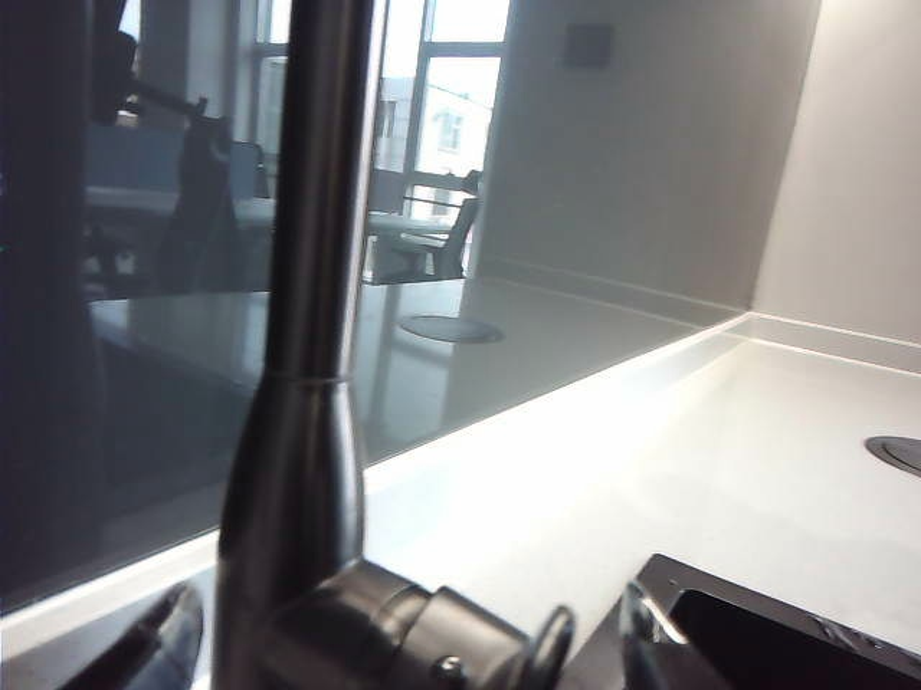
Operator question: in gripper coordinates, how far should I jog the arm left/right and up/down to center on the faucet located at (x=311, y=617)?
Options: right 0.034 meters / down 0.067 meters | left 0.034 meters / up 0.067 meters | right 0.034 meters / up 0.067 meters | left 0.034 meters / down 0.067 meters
left 0.034 meters / down 0.067 meters
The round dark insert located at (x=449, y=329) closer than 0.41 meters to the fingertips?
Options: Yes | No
Yes
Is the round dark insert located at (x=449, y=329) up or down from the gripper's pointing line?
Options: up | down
down
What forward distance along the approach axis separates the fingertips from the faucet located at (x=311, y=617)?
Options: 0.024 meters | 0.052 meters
0.052 meters
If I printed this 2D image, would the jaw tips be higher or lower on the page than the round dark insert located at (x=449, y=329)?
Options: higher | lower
lower
